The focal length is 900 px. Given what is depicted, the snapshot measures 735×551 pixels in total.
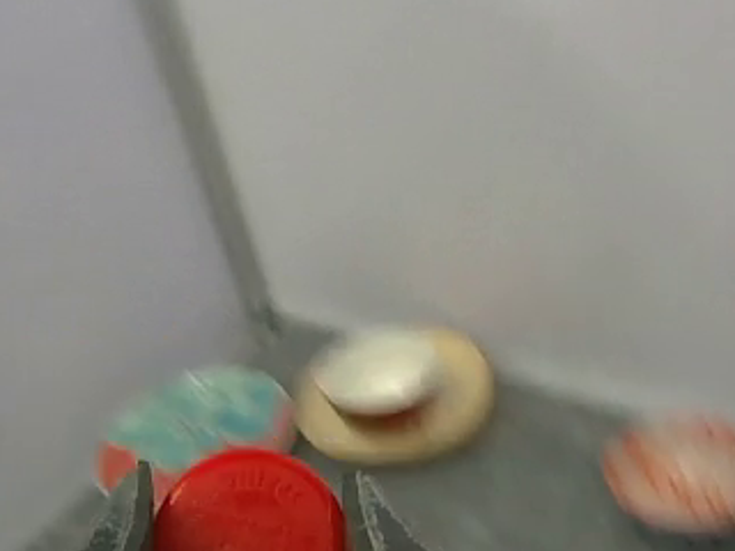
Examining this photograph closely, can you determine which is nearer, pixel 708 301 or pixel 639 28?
pixel 639 28

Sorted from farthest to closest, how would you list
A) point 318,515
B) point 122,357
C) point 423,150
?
point 122,357 → point 423,150 → point 318,515

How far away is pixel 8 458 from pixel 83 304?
186mm

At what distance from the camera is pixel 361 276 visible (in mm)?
1027

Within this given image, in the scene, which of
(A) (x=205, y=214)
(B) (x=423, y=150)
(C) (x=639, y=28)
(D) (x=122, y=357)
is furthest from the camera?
(A) (x=205, y=214)

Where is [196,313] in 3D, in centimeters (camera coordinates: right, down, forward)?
(-21.3, 4.7, 110.1)

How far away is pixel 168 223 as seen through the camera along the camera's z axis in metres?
1.046

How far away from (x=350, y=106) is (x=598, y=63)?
0.857 feet

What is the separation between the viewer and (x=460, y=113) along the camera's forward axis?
833mm

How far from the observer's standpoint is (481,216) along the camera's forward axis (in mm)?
877

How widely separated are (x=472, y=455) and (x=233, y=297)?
434mm

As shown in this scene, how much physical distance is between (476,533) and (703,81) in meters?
0.392

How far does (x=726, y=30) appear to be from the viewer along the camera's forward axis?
2.172ft

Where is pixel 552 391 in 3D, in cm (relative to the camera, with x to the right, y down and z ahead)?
(17.8, 11.5, 89.3)

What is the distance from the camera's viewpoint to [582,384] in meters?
0.893

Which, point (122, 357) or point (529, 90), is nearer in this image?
point (529, 90)

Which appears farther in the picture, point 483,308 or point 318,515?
point 483,308

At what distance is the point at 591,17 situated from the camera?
2.350 feet

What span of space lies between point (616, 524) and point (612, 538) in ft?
0.050

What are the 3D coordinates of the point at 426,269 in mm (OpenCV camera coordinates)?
(59, -4, 958)

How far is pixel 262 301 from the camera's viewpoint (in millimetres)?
1154

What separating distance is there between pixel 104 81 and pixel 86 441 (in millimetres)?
401

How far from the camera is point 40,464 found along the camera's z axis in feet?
3.121
